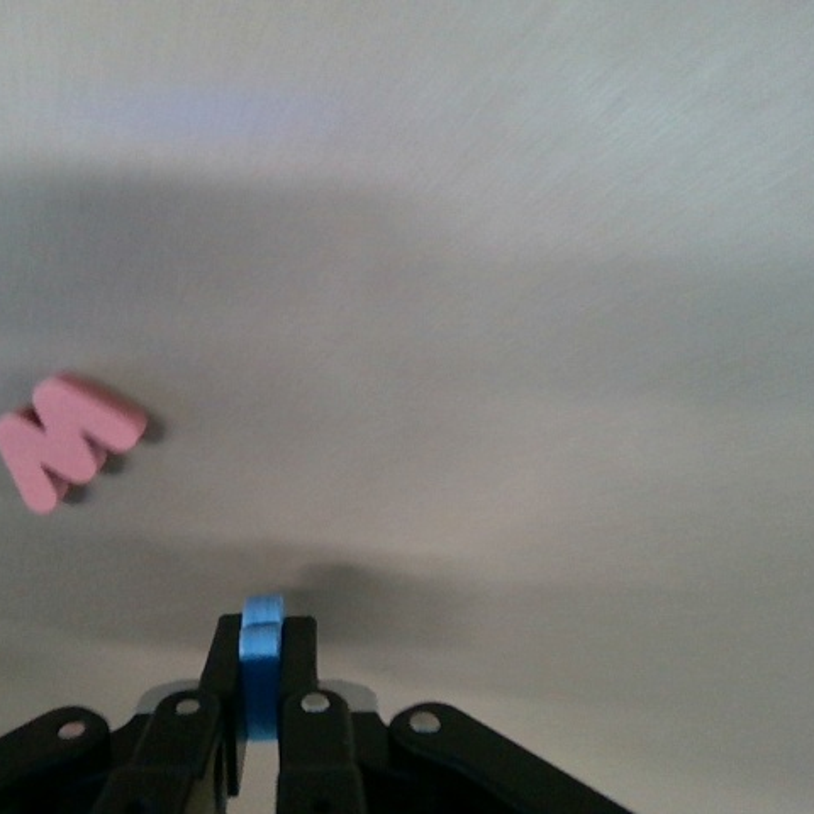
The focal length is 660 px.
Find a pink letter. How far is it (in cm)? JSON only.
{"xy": [56, 445], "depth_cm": 15.5}
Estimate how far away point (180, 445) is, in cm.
16.1
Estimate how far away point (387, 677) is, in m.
0.181
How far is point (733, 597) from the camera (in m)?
0.166
